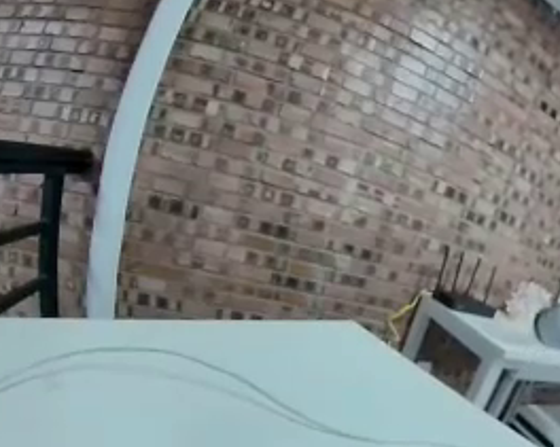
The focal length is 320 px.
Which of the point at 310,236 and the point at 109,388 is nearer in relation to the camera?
the point at 109,388

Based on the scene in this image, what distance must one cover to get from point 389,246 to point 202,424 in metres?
1.079

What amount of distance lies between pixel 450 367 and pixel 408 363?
3.316 feet

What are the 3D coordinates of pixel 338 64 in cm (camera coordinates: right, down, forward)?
(18.2, -58.4, 116.3)

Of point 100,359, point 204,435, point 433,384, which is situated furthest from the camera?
point 433,384

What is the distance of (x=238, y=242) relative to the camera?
3.960 ft

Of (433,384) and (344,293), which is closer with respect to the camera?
(433,384)

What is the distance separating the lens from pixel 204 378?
0.367m

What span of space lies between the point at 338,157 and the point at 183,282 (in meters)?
0.723

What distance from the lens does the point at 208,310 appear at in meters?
1.224

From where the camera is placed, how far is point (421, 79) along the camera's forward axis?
1173 mm

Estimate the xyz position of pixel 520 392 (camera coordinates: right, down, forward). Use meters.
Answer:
(1.358, 0.939, 1.300)

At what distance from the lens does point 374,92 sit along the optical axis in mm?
1176

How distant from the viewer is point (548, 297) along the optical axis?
41.33 inches

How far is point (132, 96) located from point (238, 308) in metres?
0.790

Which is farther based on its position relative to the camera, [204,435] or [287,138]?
[287,138]

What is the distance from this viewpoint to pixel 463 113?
1188 mm

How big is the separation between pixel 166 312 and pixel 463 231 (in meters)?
1.250

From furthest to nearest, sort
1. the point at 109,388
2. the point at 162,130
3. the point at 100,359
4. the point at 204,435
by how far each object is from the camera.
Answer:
the point at 162,130, the point at 100,359, the point at 109,388, the point at 204,435

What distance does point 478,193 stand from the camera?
122.1 centimetres

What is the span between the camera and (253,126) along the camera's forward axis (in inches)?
46.33

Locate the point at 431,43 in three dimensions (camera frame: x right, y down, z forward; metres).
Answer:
(0.537, -0.749, 1.159)

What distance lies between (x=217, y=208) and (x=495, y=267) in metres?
1.222
